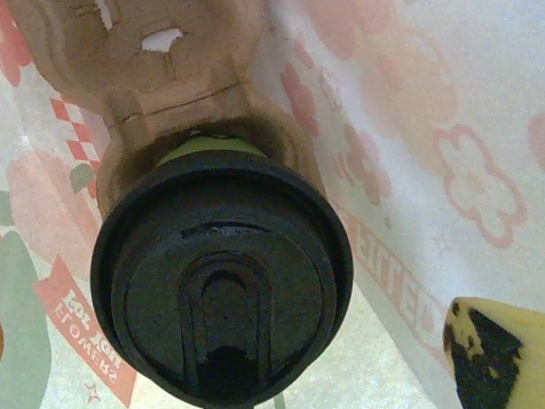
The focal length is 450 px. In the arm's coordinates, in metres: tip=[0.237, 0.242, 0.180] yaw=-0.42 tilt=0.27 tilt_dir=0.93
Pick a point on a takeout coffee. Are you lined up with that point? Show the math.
Takeout coffee: at (221, 282)
Where the gripper would land: (212, 243)
Gap right in the image ≈ 0.003 m
Gap up in the image ≈ -0.012 m
Image right, in the arm's axes = (cos(yaw), sin(yaw)) = (cos(-0.42), sin(-0.42)) = (0.913, -0.408)
Image up, in the arm's axes = (-sin(yaw), cos(yaw)) = (0.408, 0.913)
Move = gap right · image right + gap up · image up = 0.003 · (0.913, -0.408) + (-0.012) · (0.408, 0.913) = (-0.002, -0.012) m
New position = tip + move = (0.237, 0.242) + (-0.002, -0.012) = (0.235, 0.230) m
Length of the move = √((-0.002)² + (-0.012)²) = 0.012 m
Lined up (within 0.02 m)? 0.012 < 0.02, so yes
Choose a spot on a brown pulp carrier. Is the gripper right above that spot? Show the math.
Brown pulp carrier: at (134, 25)
Where the gripper would land: (212, 243)
Gap right in the image ≈ -0.034 m
Gap up in the image ≈ 0.074 m
Image right, in the arm's axes = (cos(yaw), sin(yaw)) = (cos(-0.42), sin(-0.42)) = (0.913, -0.408)
Image up, in the arm's axes = (-sin(yaw), cos(yaw)) = (0.408, 0.913)
Move = gap right · image right + gap up · image up = -0.034 · (0.913, -0.408) + 0.074 · (0.408, 0.913) = (-0.001, 0.081) m
New position = tip + move = (0.237, 0.242) + (-0.001, 0.081) = (0.236, 0.323) m
Length of the move = √((-0.001)² + 0.081²) = 0.081 m
Lined up (within 0.02 m)? 0.081 ≥ 0.02, so no
